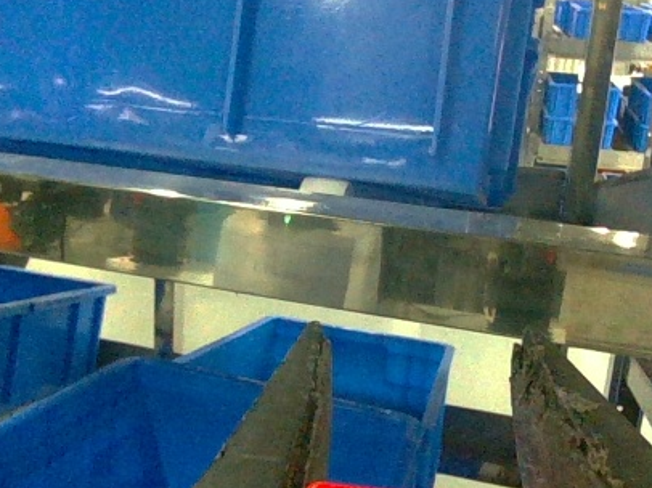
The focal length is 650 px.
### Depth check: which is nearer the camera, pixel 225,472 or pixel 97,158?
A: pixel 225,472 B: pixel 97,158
A

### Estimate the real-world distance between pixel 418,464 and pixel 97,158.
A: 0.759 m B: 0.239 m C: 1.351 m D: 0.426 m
D

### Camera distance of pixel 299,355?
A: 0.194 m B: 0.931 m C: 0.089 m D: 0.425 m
C

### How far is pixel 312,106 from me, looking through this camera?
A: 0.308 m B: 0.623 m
A

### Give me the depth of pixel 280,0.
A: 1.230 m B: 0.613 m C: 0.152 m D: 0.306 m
D

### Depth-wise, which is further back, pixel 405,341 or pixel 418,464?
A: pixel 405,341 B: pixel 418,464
A

